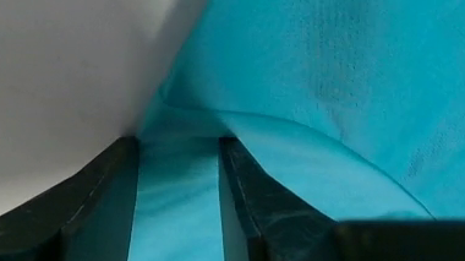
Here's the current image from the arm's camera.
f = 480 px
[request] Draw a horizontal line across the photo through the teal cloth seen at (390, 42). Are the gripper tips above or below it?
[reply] below
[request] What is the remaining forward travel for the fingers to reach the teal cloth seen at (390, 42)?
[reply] ~14mm
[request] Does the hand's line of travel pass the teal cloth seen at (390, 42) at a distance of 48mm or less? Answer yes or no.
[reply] no
